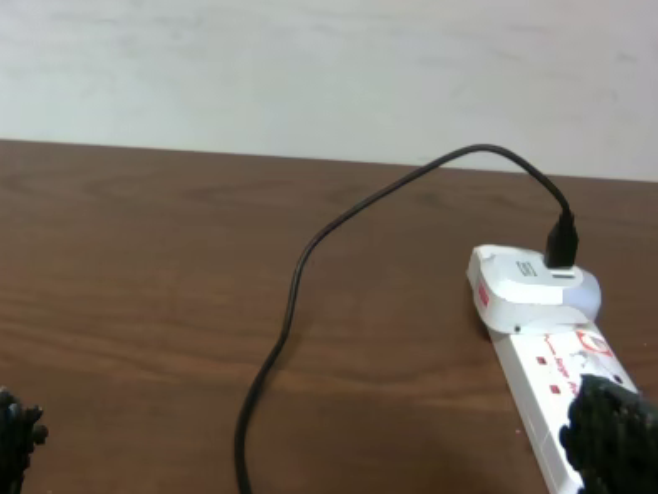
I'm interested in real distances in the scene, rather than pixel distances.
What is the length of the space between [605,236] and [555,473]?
0.289 m

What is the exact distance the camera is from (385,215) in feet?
1.667

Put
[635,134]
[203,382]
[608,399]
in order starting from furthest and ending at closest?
[635,134] → [203,382] → [608,399]

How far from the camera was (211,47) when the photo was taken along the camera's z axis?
550 mm

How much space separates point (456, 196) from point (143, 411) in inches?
14.59

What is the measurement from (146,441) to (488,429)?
0.610 ft

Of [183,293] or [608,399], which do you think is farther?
[183,293]

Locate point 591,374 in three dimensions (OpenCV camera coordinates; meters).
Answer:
(0.143, 0.070, 0.310)

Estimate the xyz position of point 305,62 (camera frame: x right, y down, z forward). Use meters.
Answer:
(-0.025, -0.192, 0.564)

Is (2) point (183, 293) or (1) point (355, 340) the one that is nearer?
(1) point (355, 340)

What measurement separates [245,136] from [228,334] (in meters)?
0.308

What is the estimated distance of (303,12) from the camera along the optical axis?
53.8 cm

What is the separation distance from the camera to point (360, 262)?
1.444 feet

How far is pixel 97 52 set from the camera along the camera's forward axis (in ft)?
1.801

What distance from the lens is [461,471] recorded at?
28.4 centimetres

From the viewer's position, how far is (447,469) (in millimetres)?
284

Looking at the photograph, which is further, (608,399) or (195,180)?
(195,180)

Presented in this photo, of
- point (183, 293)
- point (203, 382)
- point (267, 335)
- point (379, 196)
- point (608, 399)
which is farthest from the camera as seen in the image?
point (379, 196)

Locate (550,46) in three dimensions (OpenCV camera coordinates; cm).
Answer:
(21.9, -20.1, 55.7)

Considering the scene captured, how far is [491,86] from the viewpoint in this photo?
0.578 metres

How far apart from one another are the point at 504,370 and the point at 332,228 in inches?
7.39

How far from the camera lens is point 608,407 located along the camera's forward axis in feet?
0.284

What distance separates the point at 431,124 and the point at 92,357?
1.395 ft
